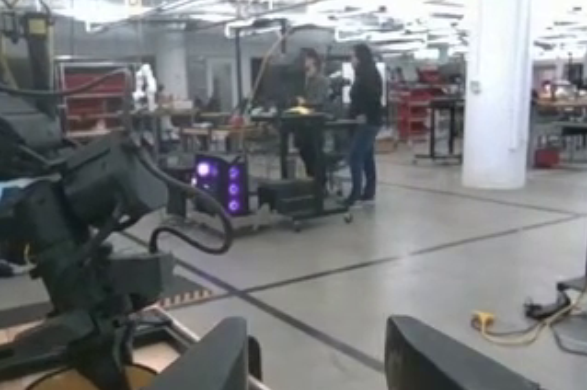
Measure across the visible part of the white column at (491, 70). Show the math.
Physical size ≈ 58.3 cm
Endpoints: (467, 69), (530, 72)
Size in the image = √((530 − 467)² + (72 − 69)²) = 63 px
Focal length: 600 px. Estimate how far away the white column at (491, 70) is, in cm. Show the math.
Distance from the camera = focal length × physical size ÷ size in the image = 600 × 58.3 ÷ 63 = 555.2 cm
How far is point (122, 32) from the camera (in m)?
5.90
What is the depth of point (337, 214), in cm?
565.6
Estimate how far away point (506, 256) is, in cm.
435.0
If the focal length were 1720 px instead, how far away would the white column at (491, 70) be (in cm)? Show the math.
Distance from the camera = focal length × physical size ÷ size in the image = 1720 × 58.3 ÷ 63 = 1591.7 cm
